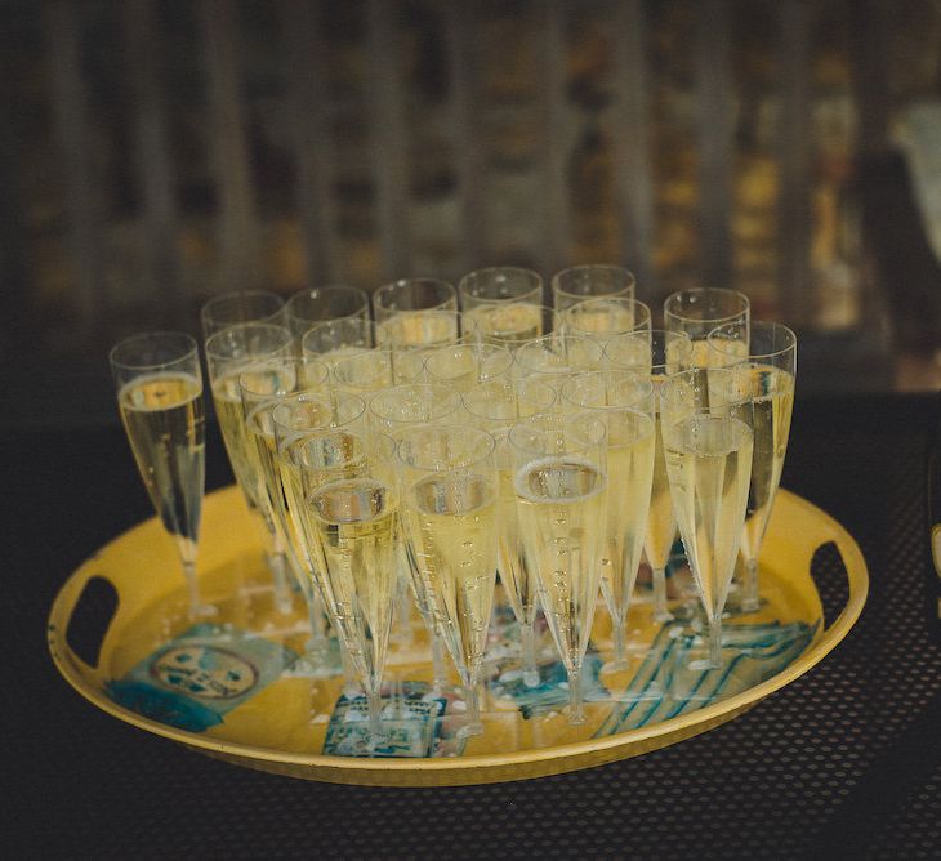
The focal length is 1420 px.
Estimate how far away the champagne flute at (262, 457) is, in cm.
123.0
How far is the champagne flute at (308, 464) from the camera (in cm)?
109.1
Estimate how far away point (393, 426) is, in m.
1.13
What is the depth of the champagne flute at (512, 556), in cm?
112.1
